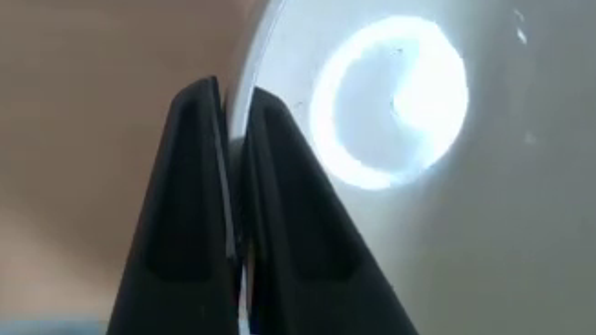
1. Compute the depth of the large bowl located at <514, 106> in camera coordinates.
18.4 centimetres
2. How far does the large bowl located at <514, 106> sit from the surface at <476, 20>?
2.8 centimetres
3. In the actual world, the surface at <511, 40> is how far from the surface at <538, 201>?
4.6 centimetres
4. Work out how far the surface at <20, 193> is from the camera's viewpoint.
15.7 centimetres
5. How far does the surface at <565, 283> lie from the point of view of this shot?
17.8 centimetres
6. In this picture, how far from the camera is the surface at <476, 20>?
17.3 centimetres
